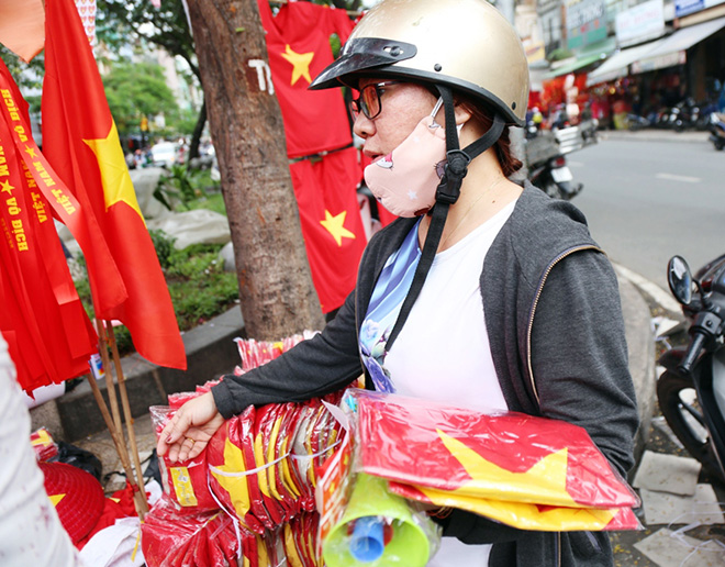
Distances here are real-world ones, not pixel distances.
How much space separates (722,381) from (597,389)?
1.64 m

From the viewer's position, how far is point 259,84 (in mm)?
2527

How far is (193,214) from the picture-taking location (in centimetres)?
764

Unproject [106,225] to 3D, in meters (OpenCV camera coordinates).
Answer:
(-0.85, -0.19, 1.90)

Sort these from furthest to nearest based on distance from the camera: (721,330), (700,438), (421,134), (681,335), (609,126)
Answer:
(609,126) → (681,335) → (700,438) → (721,330) → (421,134)

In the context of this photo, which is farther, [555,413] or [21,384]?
[21,384]

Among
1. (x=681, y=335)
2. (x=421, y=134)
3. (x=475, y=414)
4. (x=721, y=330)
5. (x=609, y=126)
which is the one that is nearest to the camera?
(x=475, y=414)

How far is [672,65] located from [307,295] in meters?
23.5

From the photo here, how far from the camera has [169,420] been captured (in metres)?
1.51

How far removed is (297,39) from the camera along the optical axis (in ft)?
13.1

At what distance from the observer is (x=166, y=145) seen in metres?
40.9

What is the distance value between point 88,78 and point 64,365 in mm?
938

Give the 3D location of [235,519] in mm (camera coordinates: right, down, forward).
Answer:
(-319, 592, 1437)

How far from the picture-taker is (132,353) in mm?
4082

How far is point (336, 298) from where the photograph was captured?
4.38 metres

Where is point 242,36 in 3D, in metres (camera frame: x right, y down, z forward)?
(-0.52, -1.07, 2.47)

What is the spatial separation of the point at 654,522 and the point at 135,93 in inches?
1612

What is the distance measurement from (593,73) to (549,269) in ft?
94.7

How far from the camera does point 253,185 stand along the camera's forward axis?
258cm

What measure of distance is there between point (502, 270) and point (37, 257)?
144cm

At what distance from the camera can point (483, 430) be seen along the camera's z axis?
1018 millimetres

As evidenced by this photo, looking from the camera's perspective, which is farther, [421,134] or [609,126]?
[609,126]

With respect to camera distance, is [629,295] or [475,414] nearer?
[475,414]
